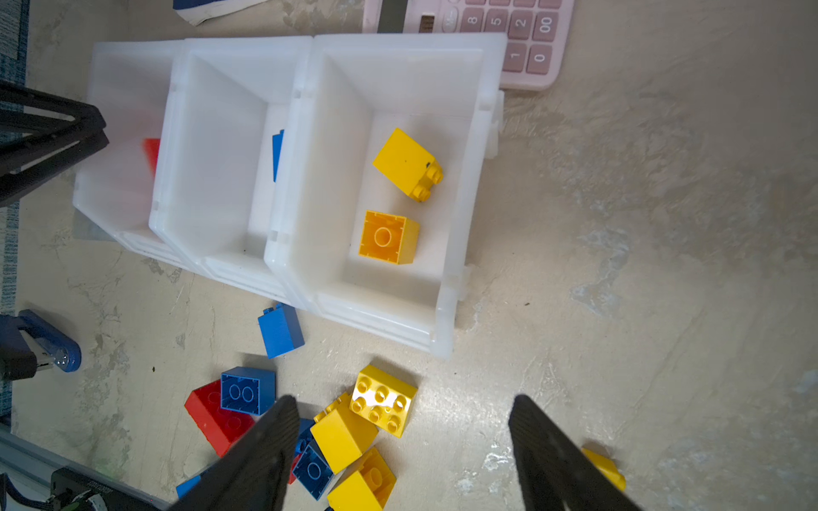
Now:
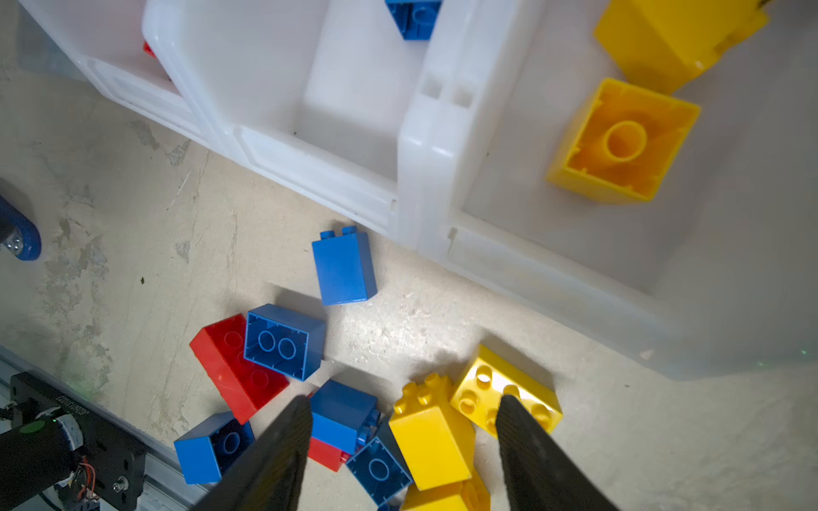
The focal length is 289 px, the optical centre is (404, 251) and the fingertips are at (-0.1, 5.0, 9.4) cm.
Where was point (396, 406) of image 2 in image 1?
[315, 418]
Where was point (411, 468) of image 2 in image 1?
[328, 460]
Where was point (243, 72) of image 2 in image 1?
[203, 229]
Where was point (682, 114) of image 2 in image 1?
[400, 221]
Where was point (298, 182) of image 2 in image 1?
[241, 283]
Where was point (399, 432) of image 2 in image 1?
[317, 435]
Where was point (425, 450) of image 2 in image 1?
[334, 444]
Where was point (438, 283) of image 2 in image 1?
[339, 329]
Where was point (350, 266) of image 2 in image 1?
[282, 329]
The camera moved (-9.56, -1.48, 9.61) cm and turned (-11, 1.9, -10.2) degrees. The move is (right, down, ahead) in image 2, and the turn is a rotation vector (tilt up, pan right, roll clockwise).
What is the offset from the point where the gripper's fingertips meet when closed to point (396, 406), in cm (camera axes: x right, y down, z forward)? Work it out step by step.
In image 1: (315, 418)
Lens distortion: small
With the camera's turn undone = (315, 418) rotated by (11, -1.9, 10.2) degrees = (290, 335)
Parallax in x = 290 - 396 = -106 px
Pixels from centre = 290 - 404 = -114 px
Depth = (focal length * move right - pixels from centre * move ahead) / parallax = (289 * (-9.56) - (-114) * 9.61) / (-106) = (-2762.84 - (-1095.54)) / (-106) = -1667.3 / (-106) = 15.7 cm
Right of the camera: about -0.5 cm
Down from the camera: about 7.9 cm
Offset = (right, down, depth) - fingertips = (-0.5, 7.9, 15.7) - (-0.1, 5.0, 9.4) = (-0.4, 2.9, 6.3) cm
If I closed now, would that point be between the fingertips? no
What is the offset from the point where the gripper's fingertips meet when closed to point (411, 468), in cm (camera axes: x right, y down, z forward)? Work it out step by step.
In image 1: (328, 460)
Lens distortion: small
With the camera's turn undone = (328, 460) rotated by (11, -1.9, 10.2) degrees = (298, 372)
Parallax in x = 298 - 411 = -113 px
Pixels from centre = 298 - 404 = -106 px
Depth = (focal length * move right - pixels from centre * move ahead) / parallax = (289 * (-9.56) - (-106) * 9.61) / (-113) = (-2762.84 - (-1018.66)) / (-113) = -1744.18 / (-113) = 15.4 cm
Right of the camera: about 0.4 cm
Down from the camera: about 10.9 cm
Offset = (right, down, depth) - fingertips = (0.4, 10.9, 15.4) - (-0.1, 5.0, 9.4) = (0.5, 5.9, 6.0) cm
If I closed now, would that point be between the fingertips? no
